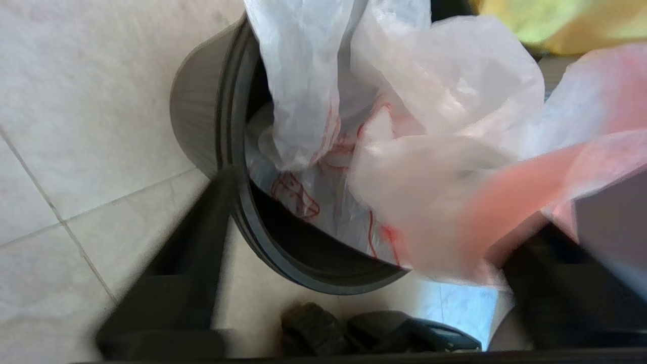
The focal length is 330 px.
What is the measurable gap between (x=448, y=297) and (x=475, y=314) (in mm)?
202

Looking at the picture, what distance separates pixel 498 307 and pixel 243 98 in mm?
1180

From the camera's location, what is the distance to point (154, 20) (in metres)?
0.369

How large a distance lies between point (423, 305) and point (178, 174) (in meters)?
0.675

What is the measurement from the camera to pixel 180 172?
41.8cm

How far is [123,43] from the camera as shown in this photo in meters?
0.357

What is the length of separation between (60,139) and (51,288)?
169 millimetres

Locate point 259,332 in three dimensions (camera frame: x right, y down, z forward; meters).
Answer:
(-0.107, 0.248, 0.549)

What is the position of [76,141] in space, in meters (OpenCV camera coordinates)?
(-0.266, -0.046, 0.351)

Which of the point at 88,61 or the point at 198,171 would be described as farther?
the point at 198,171

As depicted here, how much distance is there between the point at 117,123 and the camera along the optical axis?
0.369 meters

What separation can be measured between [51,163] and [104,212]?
0.237ft

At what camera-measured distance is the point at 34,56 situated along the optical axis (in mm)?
318

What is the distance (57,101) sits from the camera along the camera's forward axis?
336mm

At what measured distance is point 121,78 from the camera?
363 mm

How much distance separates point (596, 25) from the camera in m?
0.575

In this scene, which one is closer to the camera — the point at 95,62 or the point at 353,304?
the point at 95,62

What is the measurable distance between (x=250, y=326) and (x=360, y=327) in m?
0.191

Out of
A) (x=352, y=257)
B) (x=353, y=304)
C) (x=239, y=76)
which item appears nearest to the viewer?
(x=239, y=76)

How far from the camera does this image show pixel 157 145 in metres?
0.397

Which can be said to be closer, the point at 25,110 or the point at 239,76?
the point at 239,76

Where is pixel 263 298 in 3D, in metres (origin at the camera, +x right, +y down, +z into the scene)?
(-0.099, 0.185, 0.536)

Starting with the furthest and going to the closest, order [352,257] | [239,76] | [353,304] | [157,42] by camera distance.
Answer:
[353,304] > [157,42] > [352,257] > [239,76]
